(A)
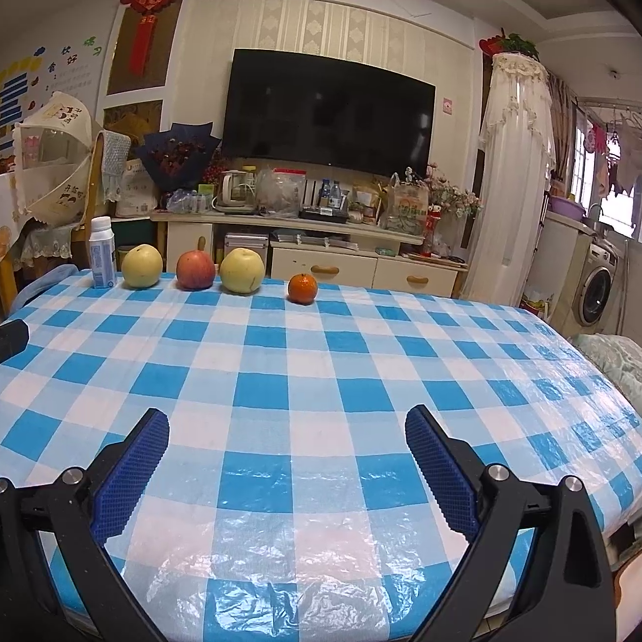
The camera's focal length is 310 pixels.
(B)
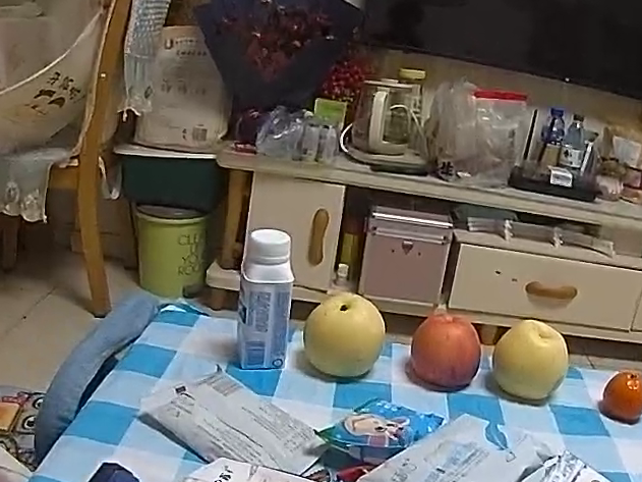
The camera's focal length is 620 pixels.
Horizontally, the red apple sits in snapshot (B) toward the right.
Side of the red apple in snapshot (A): left.
